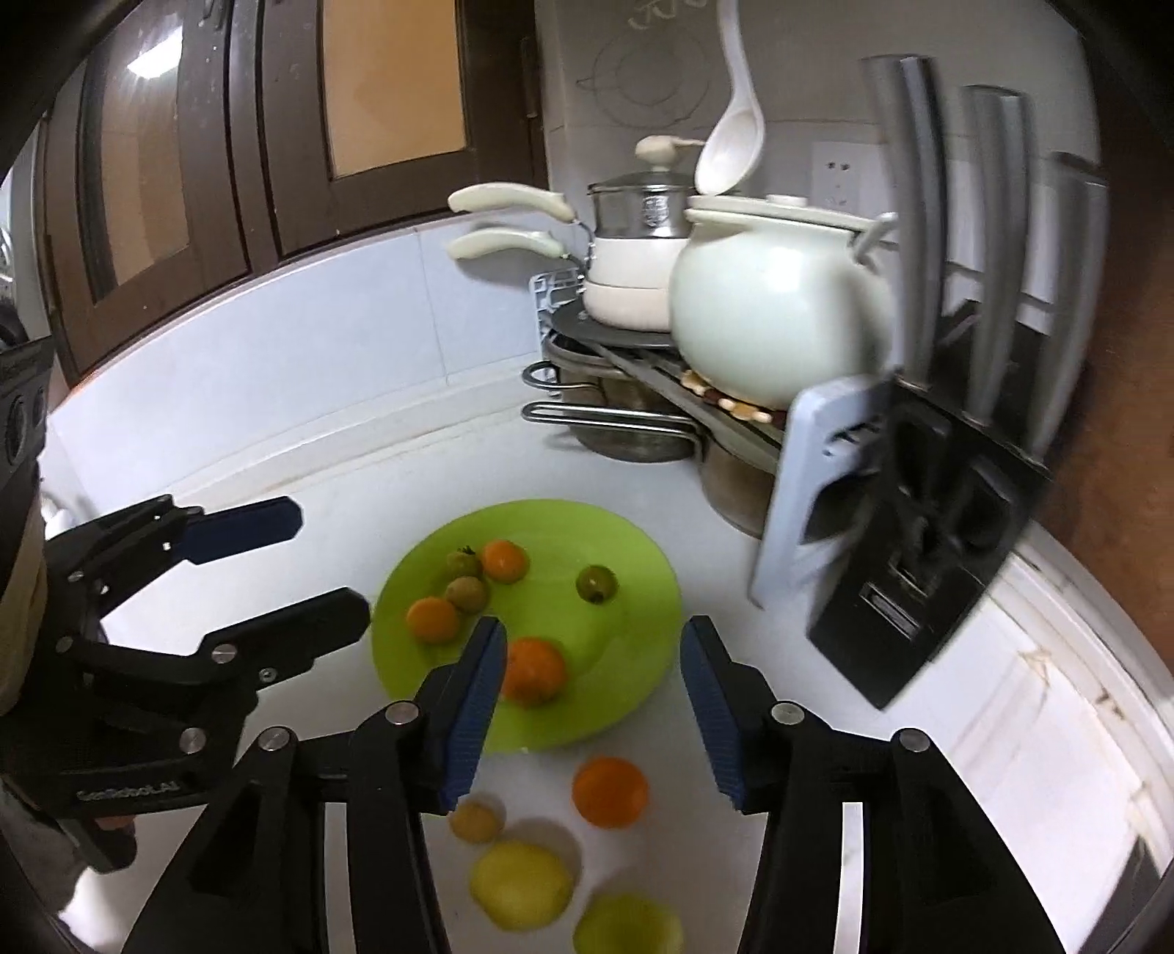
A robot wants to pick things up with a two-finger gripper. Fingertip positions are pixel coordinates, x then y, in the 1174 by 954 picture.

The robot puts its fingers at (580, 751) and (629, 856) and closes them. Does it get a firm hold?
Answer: Yes

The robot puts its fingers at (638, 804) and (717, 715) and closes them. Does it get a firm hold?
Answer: No

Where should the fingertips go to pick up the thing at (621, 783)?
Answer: [[554, 804], [666, 790]]

